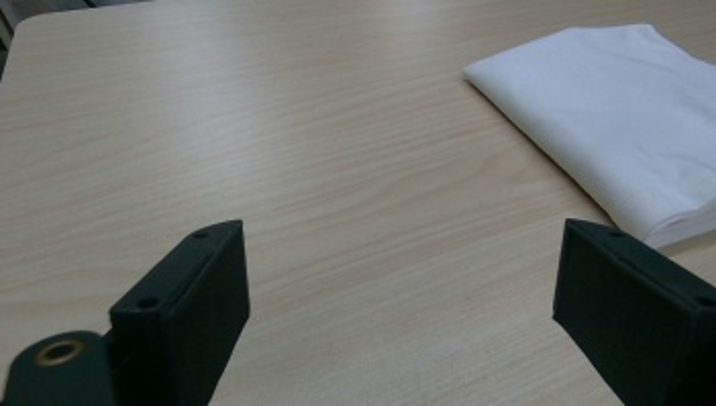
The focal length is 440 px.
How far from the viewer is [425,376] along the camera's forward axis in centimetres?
17.3

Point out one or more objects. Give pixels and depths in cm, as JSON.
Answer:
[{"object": "cloth", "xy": [651, 123], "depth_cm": 26.3}]

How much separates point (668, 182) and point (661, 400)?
0.189 m

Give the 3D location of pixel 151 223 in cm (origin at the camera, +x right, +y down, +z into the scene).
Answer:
(-10.7, 1.1, 23.1)

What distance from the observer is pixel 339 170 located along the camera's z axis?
10.35 inches

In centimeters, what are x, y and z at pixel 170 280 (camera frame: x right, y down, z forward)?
(-3.1, 1.3, 7.4)

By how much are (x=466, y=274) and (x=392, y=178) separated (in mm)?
76

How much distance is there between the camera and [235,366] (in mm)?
177

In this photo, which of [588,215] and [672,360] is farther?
[588,215]

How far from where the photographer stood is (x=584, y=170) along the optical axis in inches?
9.51

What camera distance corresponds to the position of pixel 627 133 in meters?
0.251

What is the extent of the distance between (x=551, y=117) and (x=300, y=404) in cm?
21.6

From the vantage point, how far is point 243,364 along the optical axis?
177 mm

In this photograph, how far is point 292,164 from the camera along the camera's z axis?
0.266 m

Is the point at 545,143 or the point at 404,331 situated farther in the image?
the point at 545,143

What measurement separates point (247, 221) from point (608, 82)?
0.815 ft

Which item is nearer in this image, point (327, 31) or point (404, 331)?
point (404, 331)

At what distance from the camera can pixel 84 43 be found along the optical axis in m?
0.378
